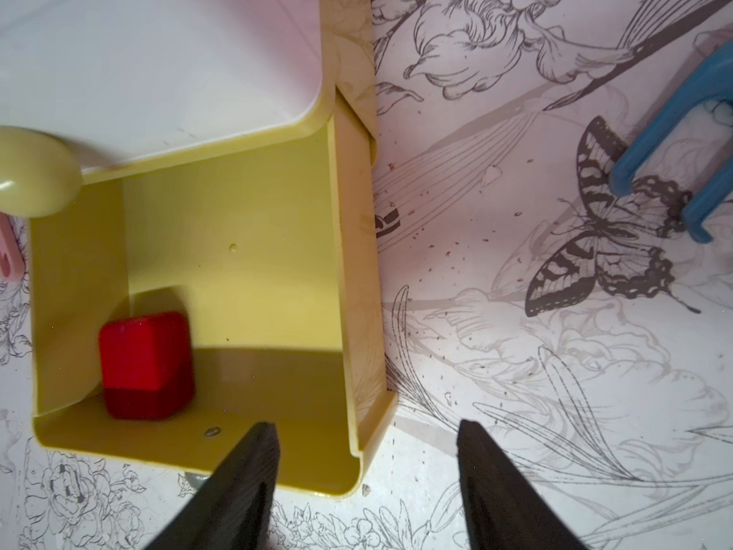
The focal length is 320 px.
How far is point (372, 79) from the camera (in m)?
0.177
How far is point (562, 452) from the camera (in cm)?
15.1
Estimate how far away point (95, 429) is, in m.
0.182
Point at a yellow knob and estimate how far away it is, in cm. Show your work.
Pixel: (21, 169)
Opposite edges: (11, 214), (31, 130)
Size in the image = √((31 - 11)² + (214 - 130)²) = 86 px
Physical size ≈ 2.7 cm
Depth = focal length · physical size / size in the image = 320 · 2.7 / 86 = 10.0 cm
